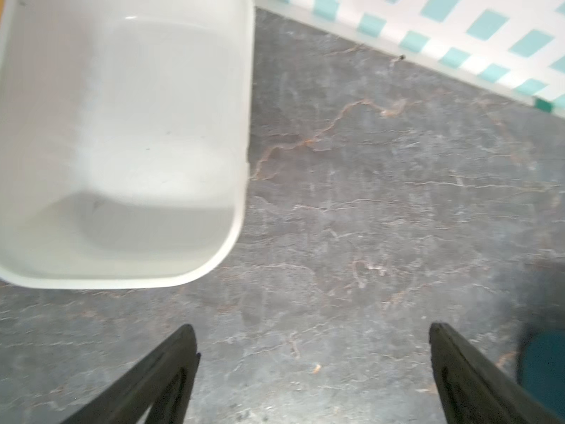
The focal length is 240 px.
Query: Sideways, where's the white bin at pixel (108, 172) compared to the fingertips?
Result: left by 18.4cm
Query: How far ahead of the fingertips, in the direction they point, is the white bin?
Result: 14.2cm
